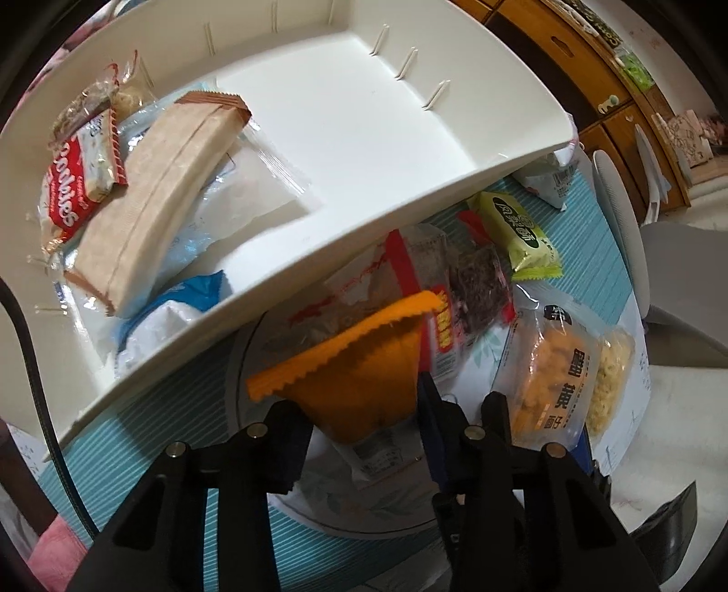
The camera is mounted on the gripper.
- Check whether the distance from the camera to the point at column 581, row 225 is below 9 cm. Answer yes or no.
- no
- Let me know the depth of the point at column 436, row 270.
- Roughly 11.9 cm.
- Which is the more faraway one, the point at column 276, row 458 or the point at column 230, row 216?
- The point at column 230, row 216 is further.
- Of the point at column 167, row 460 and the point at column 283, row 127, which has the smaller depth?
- The closer one is the point at column 167, row 460.
